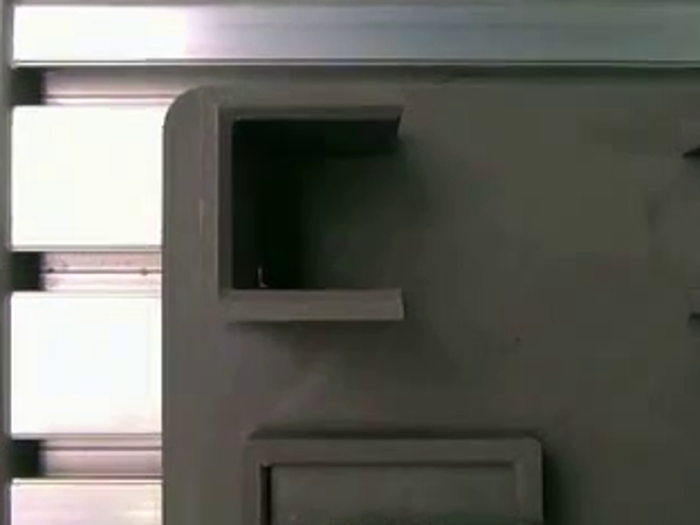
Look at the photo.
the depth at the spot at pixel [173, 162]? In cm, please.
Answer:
18.7 cm
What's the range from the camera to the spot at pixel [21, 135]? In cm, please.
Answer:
19.1 cm
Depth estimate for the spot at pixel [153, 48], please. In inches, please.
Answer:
7.6 in
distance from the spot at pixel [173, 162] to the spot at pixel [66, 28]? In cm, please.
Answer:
3.9 cm
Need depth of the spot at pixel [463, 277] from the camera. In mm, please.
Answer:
183 mm
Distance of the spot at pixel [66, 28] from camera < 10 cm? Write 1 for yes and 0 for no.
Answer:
0
